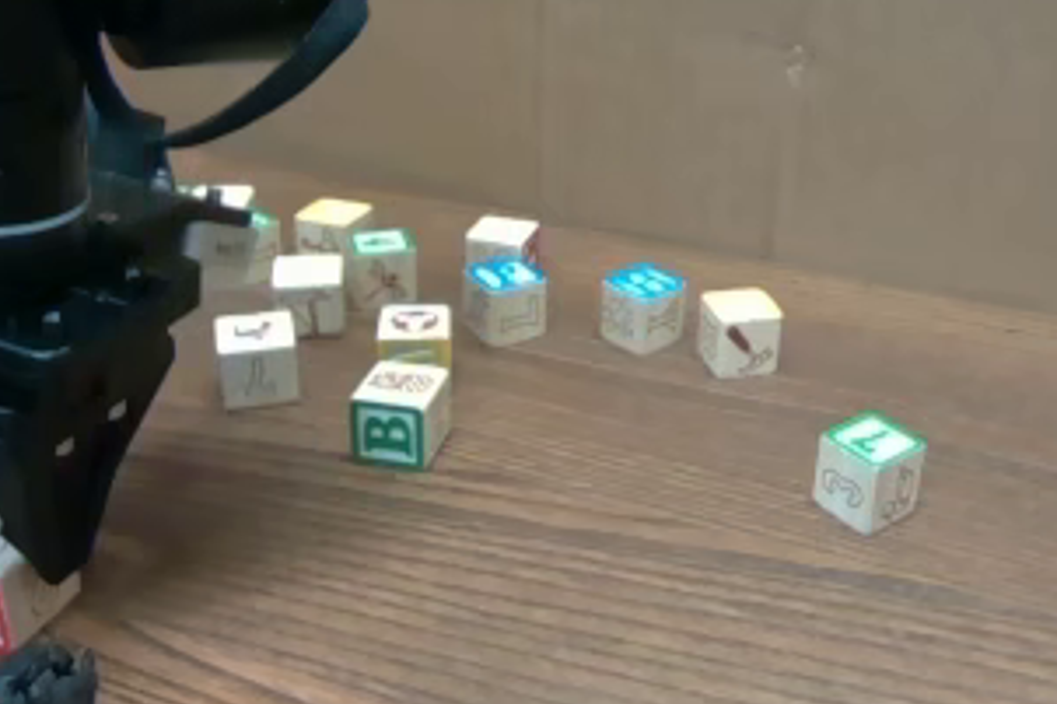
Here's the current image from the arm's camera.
the small cube at pixel (869, 453) width (cm): 4
far object the small cube at pixel (869, 453) vs the teal-faced cube at pixel (645, 292): teal-faced cube
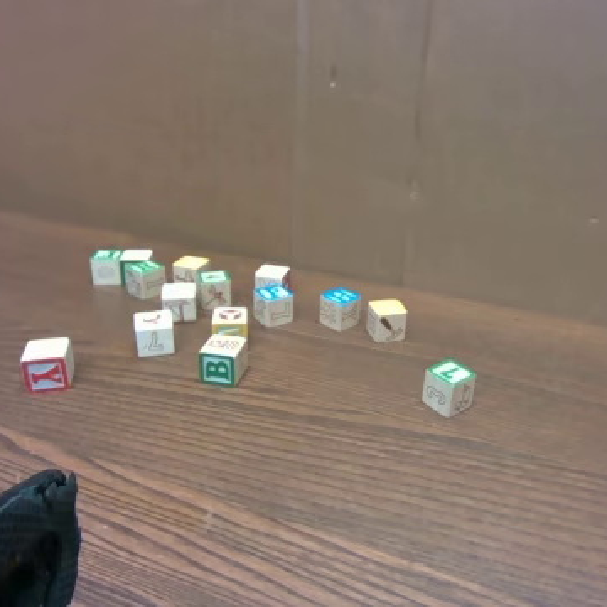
the wooden cube at pixel (225, 353) width (cm): 4
far object the teal-faced cube at pixel (341, 300) vs the small cube at pixel (49, 353): teal-faced cube
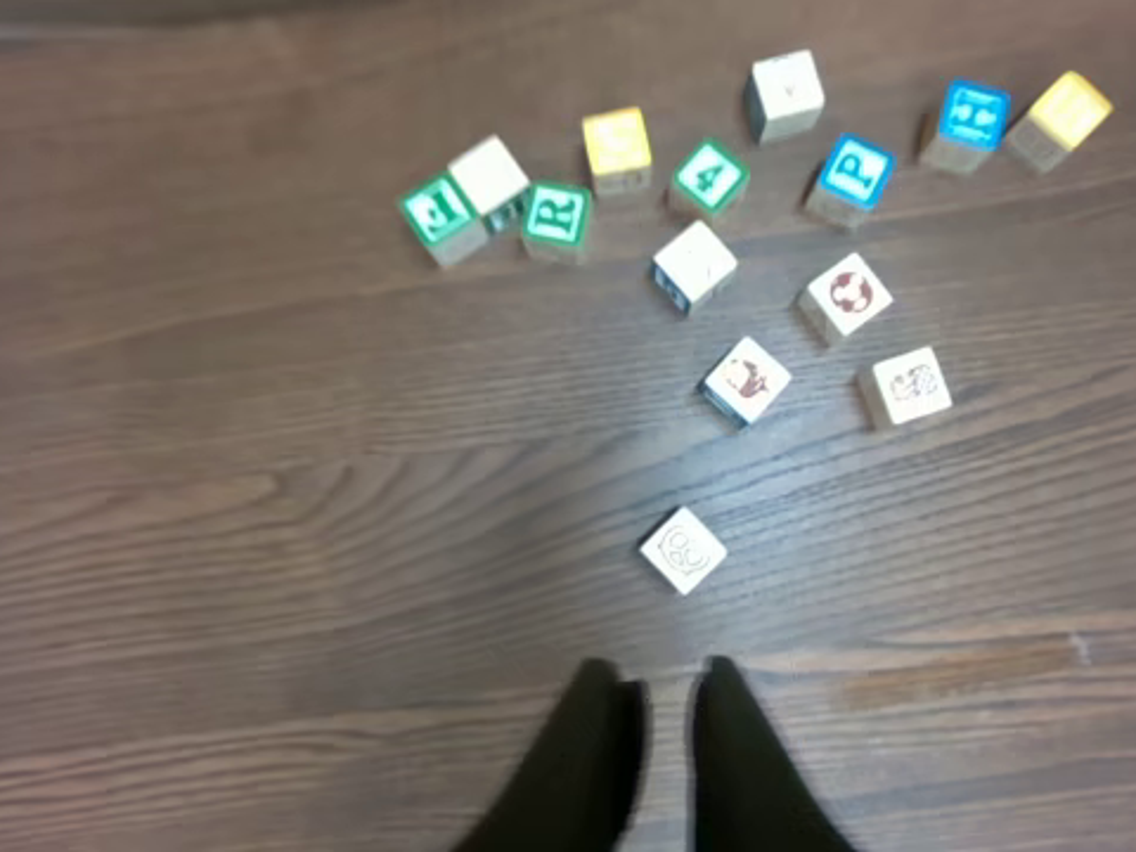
the green-edged cube at pixel (559, 209) width (cm): 3
